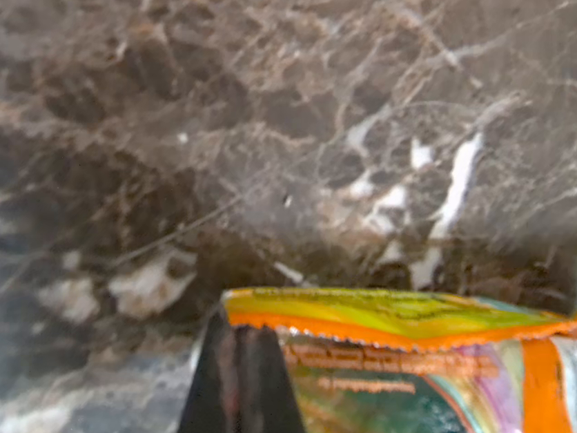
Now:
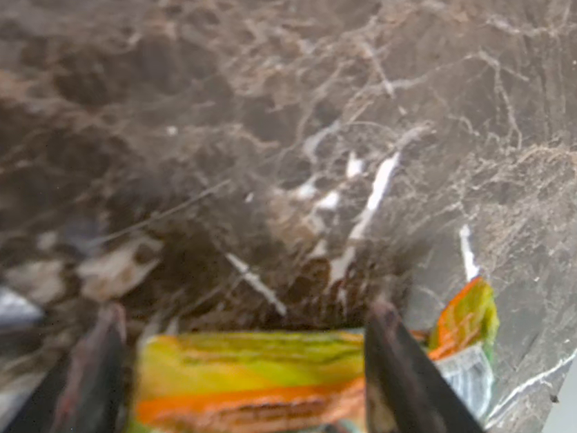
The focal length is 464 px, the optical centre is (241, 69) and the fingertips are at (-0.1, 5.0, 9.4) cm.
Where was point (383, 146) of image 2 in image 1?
[456, 127]
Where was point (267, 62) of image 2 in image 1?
[282, 51]
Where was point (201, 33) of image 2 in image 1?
[195, 31]
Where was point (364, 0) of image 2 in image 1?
out of view
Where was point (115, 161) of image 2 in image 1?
[126, 176]
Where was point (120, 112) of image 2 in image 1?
[121, 125]
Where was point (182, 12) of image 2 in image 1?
[169, 13]
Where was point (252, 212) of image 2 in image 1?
[296, 216]
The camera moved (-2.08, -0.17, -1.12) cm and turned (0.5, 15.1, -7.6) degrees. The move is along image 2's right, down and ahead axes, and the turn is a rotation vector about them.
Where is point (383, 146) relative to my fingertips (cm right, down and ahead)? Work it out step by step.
Match in image 1: (456, 127)
Lens distortion: small
With the camera's turn undone = (456, 127) rotated by (-0.5, -15.1, 7.6) degrees = (313, 145)
Disparity in x = 313 - 383 = -70 px
Pixels from centre = 313 - 241 = 72 px
Depth = (focal length × move right - pixels from centre × move ahead) / disparity = (464 × (-2.08) - 72 × (-1.12)) / (-70) = (-965.12 - (-80.64)) / (-70) = -884.48 / (-70) = 12.6 cm
Right of the camera = (x - centre x) × depth / focal length = (383 - 241) × 12.6 / 464 = 3.9 cm
Down from the camera = (y - centre y) × depth / focal length = (146 - 69) × 12.6 / 464 = 2.1 cm
From the fingertips = (right, down, depth) - fingertips = (3.9, 2.1, 12.6) - (-0.1, 5.0, 9.4) = (4.0, -2.9, 3.2) cm
Would closing now pinch that exact spot? no
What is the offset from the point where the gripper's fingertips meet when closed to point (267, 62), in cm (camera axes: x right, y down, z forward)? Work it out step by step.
Match in image 1: (282, 51)
Lens distortion: small
With the camera's turn undone = (282, 51) rotated by (-0.5, -15.1, 7.6) degrees = (161, 52)
Disparity in x = 161 - 267 = -106 px
Pixels from centre = 161 - 241 = -80 px
Depth = (focal length × move right - pixels from centre × move ahead) / disparity = (464 × (-2.08) - (-80) × (-1.12)) / (-106) = (-965.12 - 89.6) / (-106) = -1054.72 / (-106) = 10.0 cm
Right of the camera = (x - centre x) × depth / focal length = (267 - 241) × 10.0 / 464 = 0.6 cm
Down from the camera = (y - centre y) × depth / focal length = (62 - 69) × 10.0 / 464 = -0.2 cm
From the fingertips = (right, down, depth) - fingertips = (0.6, -0.2, 10.0) - (-0.1, 5.0, 9.4) = (0.7, -5.2, 0.6) cm
Would closing now pinch that exact spot? no
